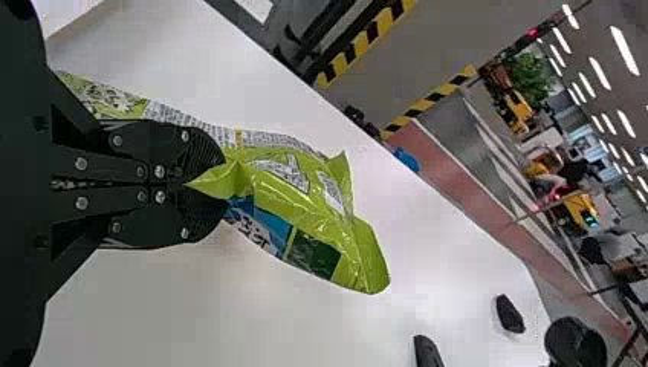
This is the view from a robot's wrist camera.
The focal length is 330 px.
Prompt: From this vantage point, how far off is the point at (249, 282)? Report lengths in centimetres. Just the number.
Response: 29.3

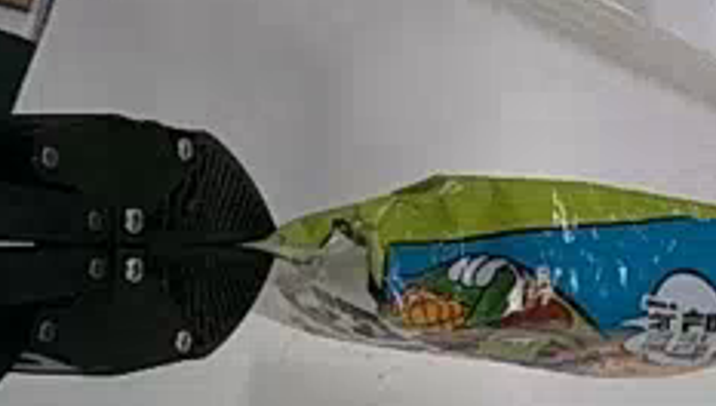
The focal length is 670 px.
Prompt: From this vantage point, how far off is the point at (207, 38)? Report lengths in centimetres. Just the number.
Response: 43.2

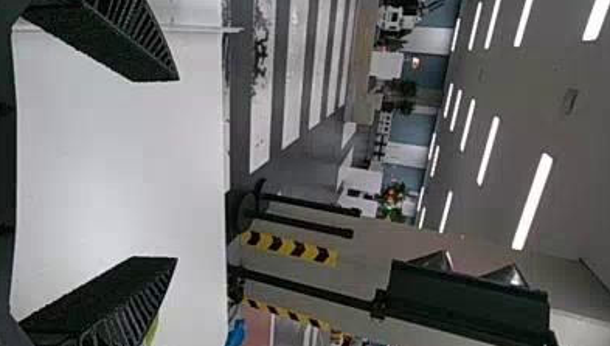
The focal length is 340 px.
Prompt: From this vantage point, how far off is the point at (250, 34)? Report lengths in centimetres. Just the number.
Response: 230.2

